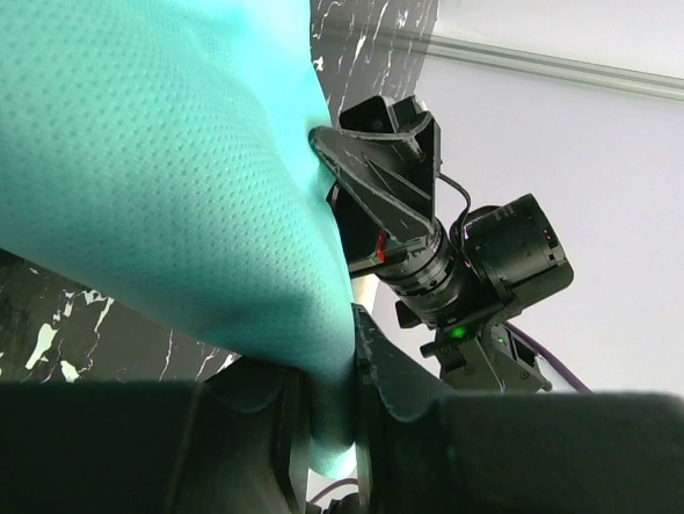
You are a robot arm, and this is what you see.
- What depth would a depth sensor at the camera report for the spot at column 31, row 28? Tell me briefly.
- Close to 6.0 centimeters.
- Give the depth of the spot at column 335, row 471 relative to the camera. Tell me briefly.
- Estimated at 11.9 centimeters.
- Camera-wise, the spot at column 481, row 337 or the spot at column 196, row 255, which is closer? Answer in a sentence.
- Pretty sure it's the spot at column 196, row 255.
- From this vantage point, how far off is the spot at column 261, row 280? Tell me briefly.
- Depth: 8.8 centimeters.
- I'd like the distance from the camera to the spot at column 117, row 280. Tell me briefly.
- Somewhere near 8.2 centimeters.
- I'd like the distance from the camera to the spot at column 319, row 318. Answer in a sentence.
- It's about 9.2 centimeters away.
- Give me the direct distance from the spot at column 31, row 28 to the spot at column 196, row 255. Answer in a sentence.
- It's about 4.1 centimeters.
